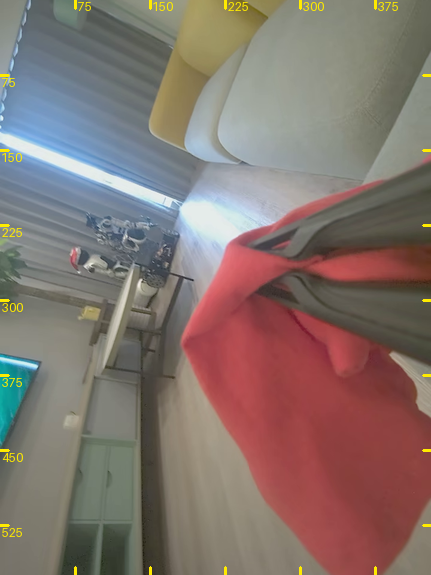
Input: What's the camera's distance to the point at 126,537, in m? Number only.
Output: 1.48
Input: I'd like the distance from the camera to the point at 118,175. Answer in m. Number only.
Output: 3.38
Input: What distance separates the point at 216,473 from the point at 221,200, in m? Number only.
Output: 1.71
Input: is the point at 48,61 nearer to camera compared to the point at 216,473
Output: No.
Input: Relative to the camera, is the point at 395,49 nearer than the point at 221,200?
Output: Yes.
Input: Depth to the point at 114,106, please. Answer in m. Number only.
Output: 3.07
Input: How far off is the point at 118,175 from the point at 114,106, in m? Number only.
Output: 0.72
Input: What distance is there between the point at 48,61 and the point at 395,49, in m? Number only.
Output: 3.61
